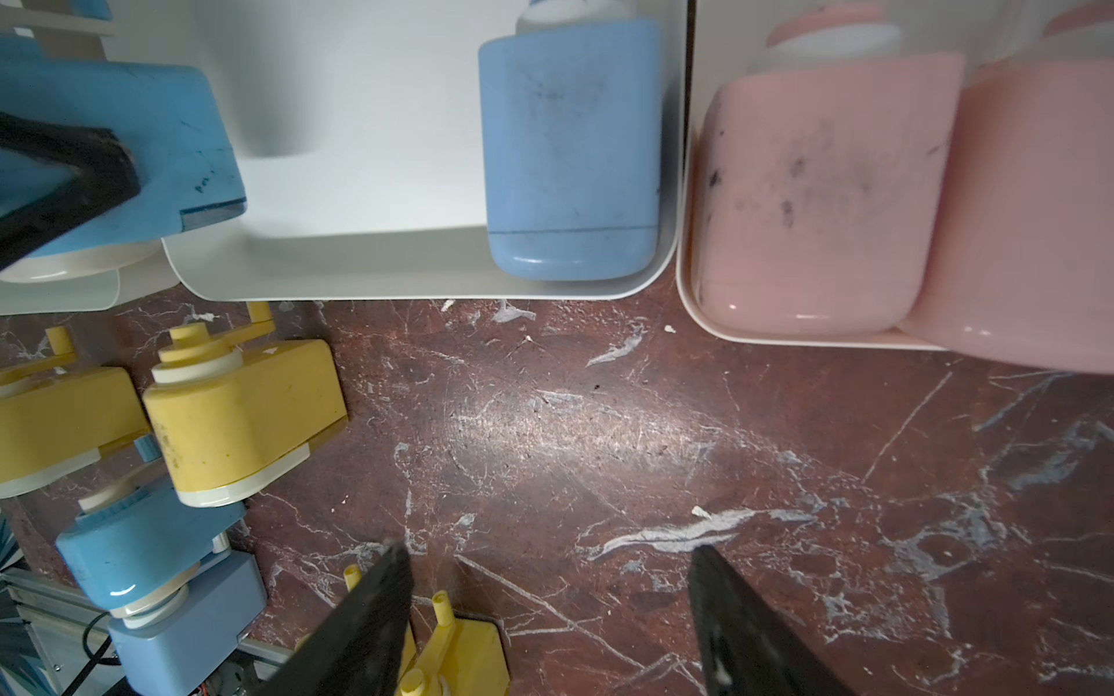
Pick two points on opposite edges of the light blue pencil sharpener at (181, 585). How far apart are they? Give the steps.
Actual size: about 15.8 cm
Opposite edges: (125, 478), (221, 662)
Size in the image = sqrt((221 - 125)^2 + (662 - 478)^2) = 208 px
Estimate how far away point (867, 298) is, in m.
0.102
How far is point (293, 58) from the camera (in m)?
0.207
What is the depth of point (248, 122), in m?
0.225
